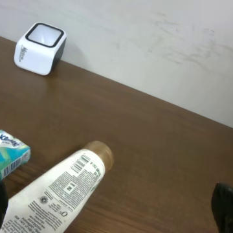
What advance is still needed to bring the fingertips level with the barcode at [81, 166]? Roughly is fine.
Roughly 132mm.

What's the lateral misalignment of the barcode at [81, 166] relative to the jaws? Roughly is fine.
That's 34mm to the left.

